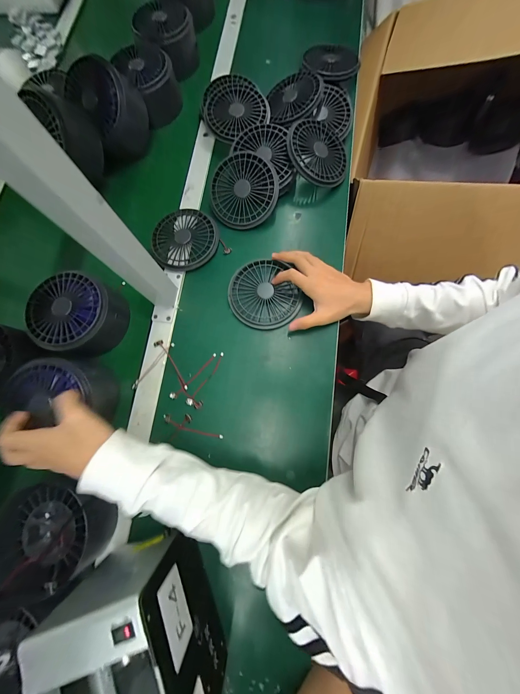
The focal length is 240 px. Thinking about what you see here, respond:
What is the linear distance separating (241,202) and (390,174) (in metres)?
0.677

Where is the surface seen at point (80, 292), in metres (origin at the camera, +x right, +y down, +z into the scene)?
(-0.298, -0.090, 0.398)

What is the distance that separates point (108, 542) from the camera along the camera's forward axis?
0.381 metres

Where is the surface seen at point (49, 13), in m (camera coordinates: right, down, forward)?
(-0.551, -0.874, 0.628)

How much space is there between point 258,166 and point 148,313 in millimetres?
360

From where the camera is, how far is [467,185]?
0.453 metres

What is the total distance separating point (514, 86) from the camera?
626mm

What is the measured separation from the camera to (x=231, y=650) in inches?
14.28

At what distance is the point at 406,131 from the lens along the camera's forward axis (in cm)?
79.4

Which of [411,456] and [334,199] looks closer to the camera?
[411,456]

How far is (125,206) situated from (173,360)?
455 millimetres

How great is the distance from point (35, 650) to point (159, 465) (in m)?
0.181

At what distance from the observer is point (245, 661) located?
1.152 ft

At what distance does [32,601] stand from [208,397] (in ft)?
1.114

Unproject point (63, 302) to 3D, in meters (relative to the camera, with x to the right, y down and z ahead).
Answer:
(-0.320, -0.072, 0.390)

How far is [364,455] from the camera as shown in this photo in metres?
0.362

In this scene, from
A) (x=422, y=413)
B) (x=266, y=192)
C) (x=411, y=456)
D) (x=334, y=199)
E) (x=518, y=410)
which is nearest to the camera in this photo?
(x=518, y=410)

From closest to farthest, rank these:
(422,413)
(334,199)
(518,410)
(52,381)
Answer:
(518,410)
(422,413)
(52,381)
(334,199)

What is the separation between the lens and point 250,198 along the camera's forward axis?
45.8 cm

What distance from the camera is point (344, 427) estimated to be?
52.3cm

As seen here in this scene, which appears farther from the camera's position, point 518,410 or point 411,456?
point 411,456

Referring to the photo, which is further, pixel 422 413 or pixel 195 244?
pixel 195 244

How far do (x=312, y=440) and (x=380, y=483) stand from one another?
0.131 meters
